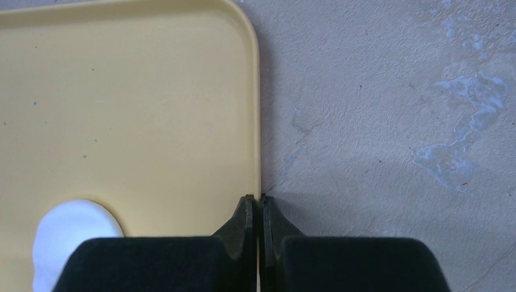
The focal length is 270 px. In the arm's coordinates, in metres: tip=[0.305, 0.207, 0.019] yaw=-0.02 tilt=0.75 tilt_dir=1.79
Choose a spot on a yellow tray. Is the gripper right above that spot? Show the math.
Yellow tray: pixel (129, 74)
Going straight down, the gripper lands at: (261, 193)
Offset right in the picture ~ -0.081 m
Offset up in the picture ~ 0.070 m
Picture right, in the arm's axes = (cos(yaw), sin(yaw)) = (cos(-0.02), sin(-0.02)) = (1.000, -0.020)
Picture up, in the arm's axes = (-sin(yaw), cos(yaw)) = (0.020, 1.000)
Move = offset right * picture right + offset up * picture up = -0.081 * (1.000, -0.020) + 0.070 * (0.020, 1.000) = (-0.080, 0.072) m
Goal = tip + move = (0.305, 0.207) + (-0.080, 0.072) = (0.225, 0.279) m
Distance to move = sqrt((-0.080)**2 + 0.072**2) = 0.108 m
Lined up (within 0.02 m)? 0.108 >= 0.02, so no
